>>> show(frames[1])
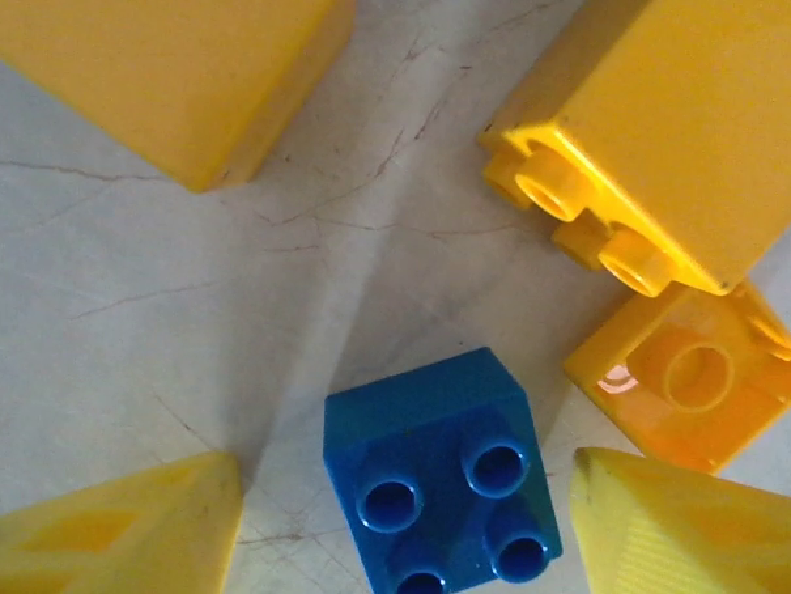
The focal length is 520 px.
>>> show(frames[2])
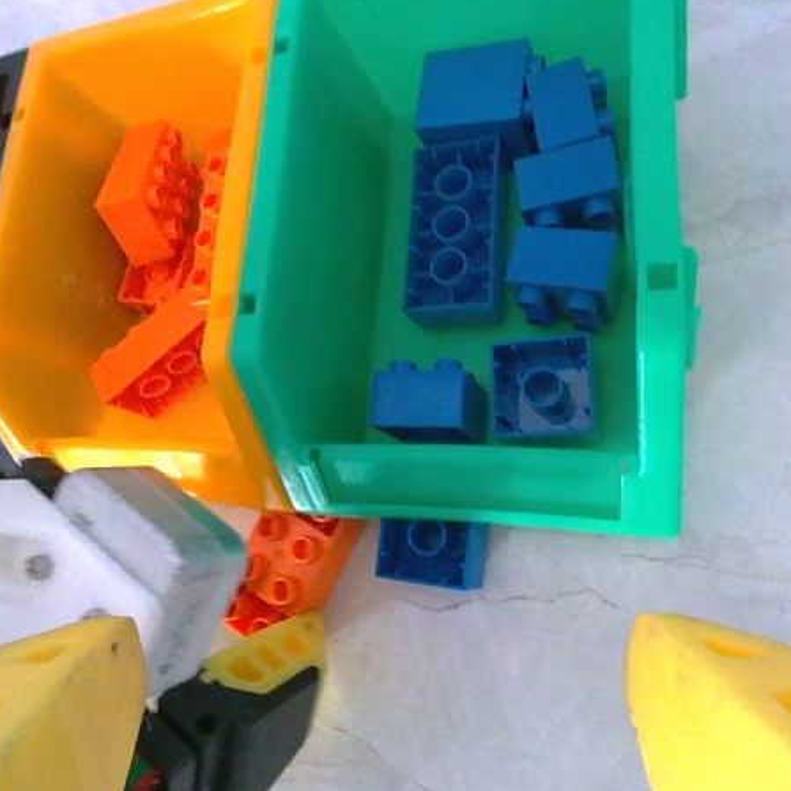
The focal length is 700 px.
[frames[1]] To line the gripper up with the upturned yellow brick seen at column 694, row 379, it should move 0.050 meters to the right and 0.018 meters up.
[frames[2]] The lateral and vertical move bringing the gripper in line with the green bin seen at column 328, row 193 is 0.017 meters to the left and 0.029 meters up.
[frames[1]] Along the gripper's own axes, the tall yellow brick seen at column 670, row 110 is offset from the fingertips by 0.029 meters to the right, 0.065 meters up and 0.009 meters back.
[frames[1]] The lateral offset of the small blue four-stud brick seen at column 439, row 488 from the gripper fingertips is 0.005 meters to the right.
